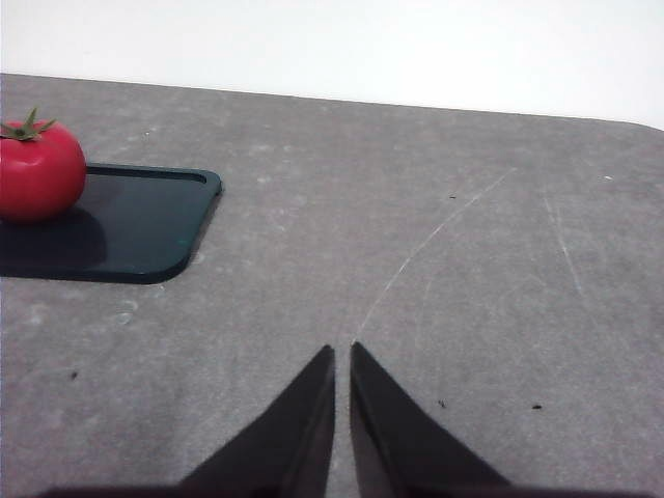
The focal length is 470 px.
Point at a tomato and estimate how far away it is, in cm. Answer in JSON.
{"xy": [43, 161], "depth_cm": 33.2}
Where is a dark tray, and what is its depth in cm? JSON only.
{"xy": [130, 230], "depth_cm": 35.9}
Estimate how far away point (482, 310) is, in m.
0.321
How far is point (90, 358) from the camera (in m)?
0.260
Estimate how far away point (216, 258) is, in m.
0.344
